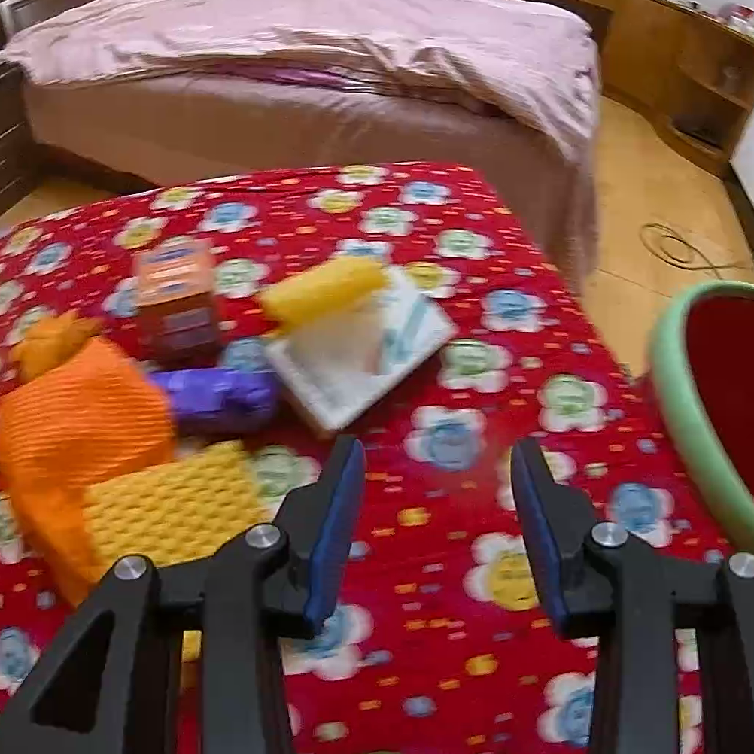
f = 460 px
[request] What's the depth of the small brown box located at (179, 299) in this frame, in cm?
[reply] 20.5 cm
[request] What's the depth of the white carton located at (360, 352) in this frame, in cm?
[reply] 22.0 cm
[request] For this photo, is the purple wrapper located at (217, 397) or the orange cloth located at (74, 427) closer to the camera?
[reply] the orange cloth
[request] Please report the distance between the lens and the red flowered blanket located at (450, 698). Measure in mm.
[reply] 140 mm
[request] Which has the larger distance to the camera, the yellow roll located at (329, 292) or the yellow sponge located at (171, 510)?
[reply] the yellow roll
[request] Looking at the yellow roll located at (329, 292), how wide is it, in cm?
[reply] 2.4 cm
